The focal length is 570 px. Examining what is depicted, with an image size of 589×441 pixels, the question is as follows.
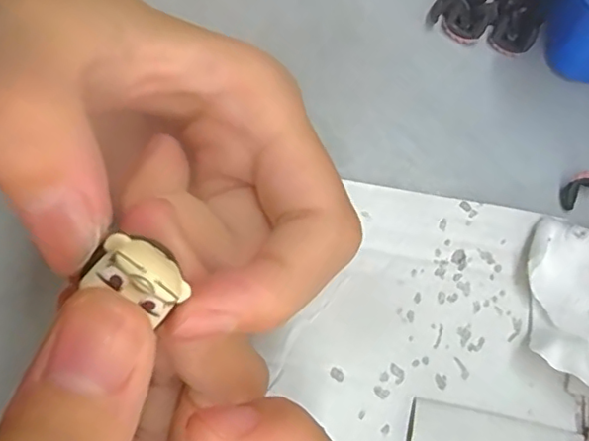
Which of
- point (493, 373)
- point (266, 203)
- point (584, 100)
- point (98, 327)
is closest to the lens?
point (98, 327)

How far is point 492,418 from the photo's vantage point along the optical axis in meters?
0.175

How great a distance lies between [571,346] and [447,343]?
37 millimetres

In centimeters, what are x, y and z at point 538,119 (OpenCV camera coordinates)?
(9.2, -3.8, 21.4)

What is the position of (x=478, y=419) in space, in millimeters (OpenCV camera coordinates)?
(57, 61, 174)

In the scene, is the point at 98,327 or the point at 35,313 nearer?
the point at 98,327

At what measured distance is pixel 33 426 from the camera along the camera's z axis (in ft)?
0.272

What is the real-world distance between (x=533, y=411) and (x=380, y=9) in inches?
6.34

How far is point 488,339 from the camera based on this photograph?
184 mm

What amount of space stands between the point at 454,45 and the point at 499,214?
73 millimetres

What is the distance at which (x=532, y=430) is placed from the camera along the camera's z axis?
173 millimetres

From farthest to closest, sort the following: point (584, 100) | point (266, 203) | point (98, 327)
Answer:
1. point (584, 100)
2. point (266, 203)
3. point (98, 327)

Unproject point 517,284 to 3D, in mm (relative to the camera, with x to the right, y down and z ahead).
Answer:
(75, 21, 190)

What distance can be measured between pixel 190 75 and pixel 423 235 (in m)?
0.104

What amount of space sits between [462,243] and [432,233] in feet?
0.036

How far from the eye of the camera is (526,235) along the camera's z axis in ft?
0.642

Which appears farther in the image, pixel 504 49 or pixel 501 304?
pixel 504 49

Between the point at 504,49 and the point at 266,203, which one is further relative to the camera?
the point at 504,49

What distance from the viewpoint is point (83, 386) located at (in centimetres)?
8.4

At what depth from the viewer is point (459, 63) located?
223mm

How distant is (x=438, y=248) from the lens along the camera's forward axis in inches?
7.68

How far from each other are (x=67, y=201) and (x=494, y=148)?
163mm

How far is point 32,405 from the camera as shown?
84 mm
